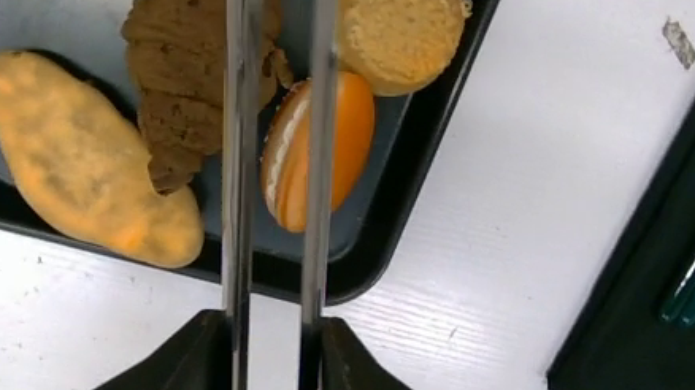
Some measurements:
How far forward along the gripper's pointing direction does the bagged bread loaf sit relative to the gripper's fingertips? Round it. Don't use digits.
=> No bagged bread loaf visible
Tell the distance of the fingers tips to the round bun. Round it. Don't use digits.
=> Seven inches
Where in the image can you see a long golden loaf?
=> column 88, row 162
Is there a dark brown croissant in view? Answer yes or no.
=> Yes
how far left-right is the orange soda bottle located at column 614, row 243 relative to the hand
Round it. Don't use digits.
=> Orange soda bottle not visible
